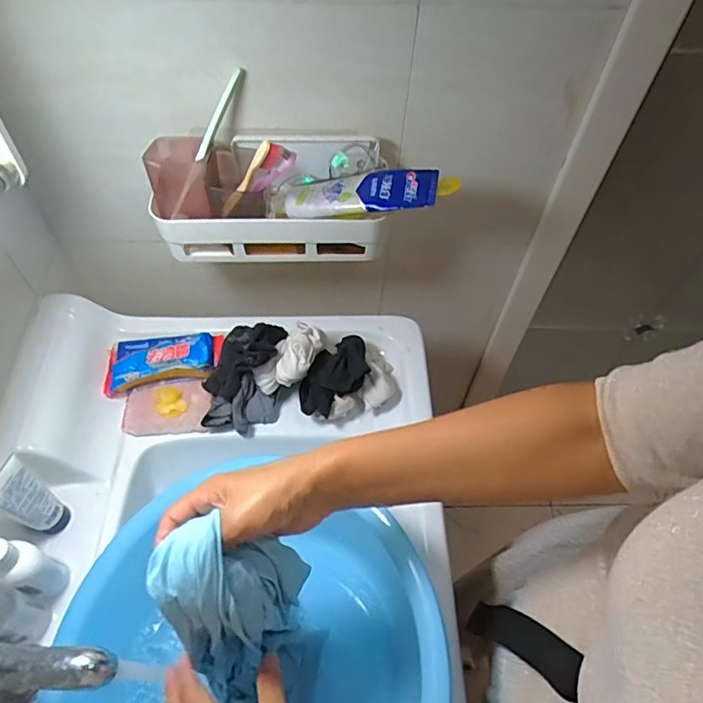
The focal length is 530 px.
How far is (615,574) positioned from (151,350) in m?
0.569

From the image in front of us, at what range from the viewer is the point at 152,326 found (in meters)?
0.709

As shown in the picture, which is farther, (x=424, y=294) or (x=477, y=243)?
(x=424, y=294)

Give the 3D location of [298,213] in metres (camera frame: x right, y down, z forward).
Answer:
(-0.056, -0.148, 0.573)

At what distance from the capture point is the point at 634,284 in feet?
3.539

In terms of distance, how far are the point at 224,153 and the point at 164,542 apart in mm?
430

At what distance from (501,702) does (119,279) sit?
69.0cm

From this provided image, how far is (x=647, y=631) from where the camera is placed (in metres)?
0.234

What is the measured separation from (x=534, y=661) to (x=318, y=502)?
18.9cm

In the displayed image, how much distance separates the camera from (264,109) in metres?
0.572

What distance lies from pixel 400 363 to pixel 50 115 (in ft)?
1.607

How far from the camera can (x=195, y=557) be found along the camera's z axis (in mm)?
358

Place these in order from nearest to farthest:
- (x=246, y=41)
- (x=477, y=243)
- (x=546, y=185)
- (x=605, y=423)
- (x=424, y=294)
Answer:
(x=605, y=423), (x=246, y=41), (x=546, y=185), (x=477, y=243), (x=424, y=294)

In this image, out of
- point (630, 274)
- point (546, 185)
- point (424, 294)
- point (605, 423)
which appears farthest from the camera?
point (630, 274)

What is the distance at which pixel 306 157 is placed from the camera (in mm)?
604

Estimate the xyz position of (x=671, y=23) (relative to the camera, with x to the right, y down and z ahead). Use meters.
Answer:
(0.316, -0.323, 0.528)

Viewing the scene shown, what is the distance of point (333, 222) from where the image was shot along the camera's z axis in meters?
0.558

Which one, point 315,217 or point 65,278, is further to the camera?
point 65,278

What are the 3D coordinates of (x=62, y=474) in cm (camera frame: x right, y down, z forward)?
(-32.7, 13.9, 60.4)

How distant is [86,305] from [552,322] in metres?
0.917

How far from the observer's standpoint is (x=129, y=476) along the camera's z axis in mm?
627

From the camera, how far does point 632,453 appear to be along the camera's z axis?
1.109ft
